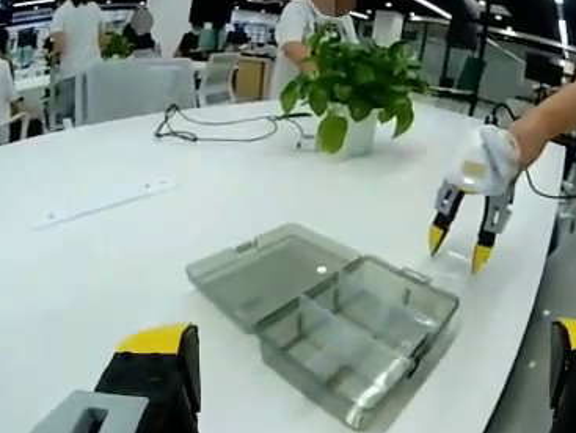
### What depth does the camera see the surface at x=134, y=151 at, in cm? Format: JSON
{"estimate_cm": 72.9}

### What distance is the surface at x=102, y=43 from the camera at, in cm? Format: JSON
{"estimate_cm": 240.1}

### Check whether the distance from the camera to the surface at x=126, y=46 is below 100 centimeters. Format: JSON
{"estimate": false}

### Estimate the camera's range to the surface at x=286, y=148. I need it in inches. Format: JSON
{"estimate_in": 31.5}

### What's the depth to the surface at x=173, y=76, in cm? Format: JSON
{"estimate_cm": 116.0}

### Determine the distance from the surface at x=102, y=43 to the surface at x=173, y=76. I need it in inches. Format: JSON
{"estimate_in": 81.1}

